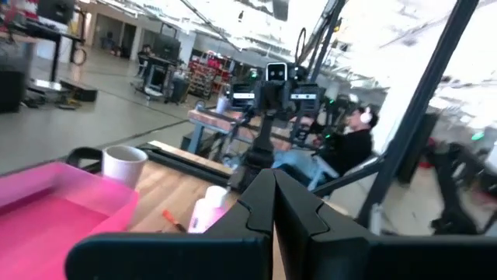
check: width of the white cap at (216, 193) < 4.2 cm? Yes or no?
Yes
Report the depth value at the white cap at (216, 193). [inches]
14.9 in
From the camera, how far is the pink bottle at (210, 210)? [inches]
14.6 in
